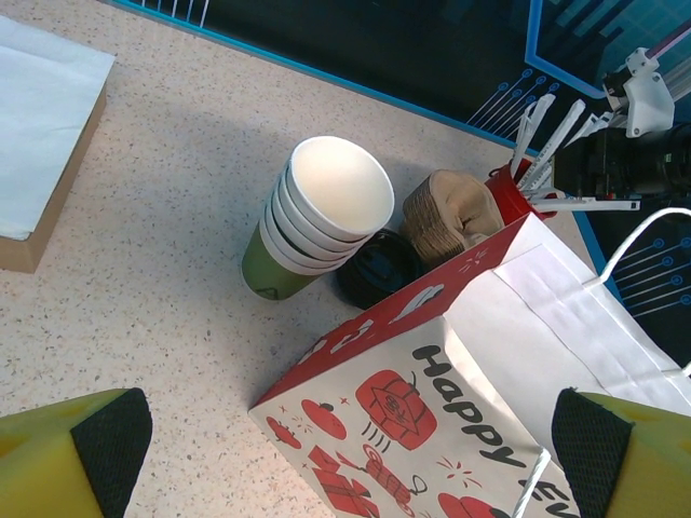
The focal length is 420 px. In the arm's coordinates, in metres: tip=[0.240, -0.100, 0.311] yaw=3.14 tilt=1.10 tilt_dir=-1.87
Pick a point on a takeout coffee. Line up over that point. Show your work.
Takeout coffee: at (308, 227)
Where the gripper would land: (155, 481)
Gap right in the picture ≈ 0.047 m
Gap up in the picture ≈ 0.157 m
Picture right, in the arm's axes = (cos(yaw), sin(yaw)) = (cos(3.14), sin(3.14)) = (-1.000, 0.002)
Picture up, in the arm's axes = (-sin(yaw), cos(yaw)) = (-0.002, -1.000)
Move = gap right × picture right + gap up × picture up = 0.047 × (-1.000, 0.002) + 0.157 × (-0.002, -1.000) = (-0.047, -0.157) m
New position = tip + move = (0.240, -0.100) + (-0.047, -0.157) = (0.193, -0.257) m
Length of the move = √((-0.047)² + (-0.157)²) = 0.164 m
Lined up before the move (within 0.02 m)? 0.164 ≥ 0.02, so no
